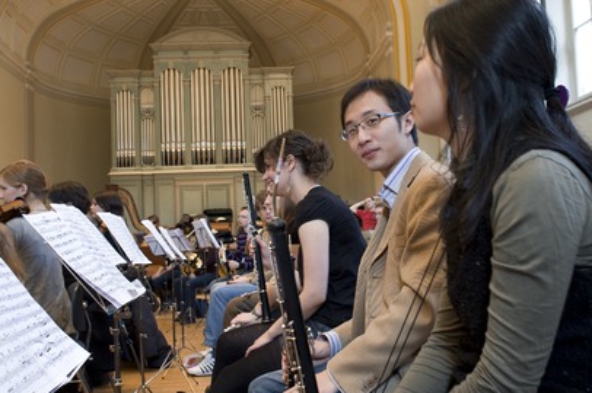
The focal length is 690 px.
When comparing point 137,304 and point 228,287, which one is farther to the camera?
point 228,287

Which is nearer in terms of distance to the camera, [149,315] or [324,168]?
[324,168]

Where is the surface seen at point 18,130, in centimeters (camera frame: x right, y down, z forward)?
(-443, -106, 1103)

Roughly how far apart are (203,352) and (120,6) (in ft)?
29.6

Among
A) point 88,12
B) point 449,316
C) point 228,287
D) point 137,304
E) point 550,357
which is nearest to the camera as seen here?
point 550,357

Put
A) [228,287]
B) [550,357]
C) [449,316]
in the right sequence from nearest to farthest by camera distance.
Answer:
[550,357] → [449,316] → [228,287]

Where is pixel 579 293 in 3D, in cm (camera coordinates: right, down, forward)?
(42, 14, 101)

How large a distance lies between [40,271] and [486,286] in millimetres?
2604

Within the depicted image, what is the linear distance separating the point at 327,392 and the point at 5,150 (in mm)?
9965

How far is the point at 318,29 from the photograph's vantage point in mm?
13009

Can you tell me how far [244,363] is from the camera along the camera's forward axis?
7.31 ft

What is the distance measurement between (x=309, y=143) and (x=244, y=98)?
10596 millimetres

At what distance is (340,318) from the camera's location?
7.85 feet

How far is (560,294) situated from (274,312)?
2249 mm

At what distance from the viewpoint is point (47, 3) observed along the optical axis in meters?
11.1

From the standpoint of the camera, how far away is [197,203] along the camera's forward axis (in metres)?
12.6

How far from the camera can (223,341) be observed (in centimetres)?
259

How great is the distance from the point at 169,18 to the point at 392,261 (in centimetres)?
1243

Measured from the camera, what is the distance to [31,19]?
11173 millimetres

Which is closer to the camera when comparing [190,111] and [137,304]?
[137,304]

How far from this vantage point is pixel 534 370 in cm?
99

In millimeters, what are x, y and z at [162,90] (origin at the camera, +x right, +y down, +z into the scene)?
(-2504, -1985, 12965)

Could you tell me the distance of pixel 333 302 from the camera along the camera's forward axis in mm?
2397
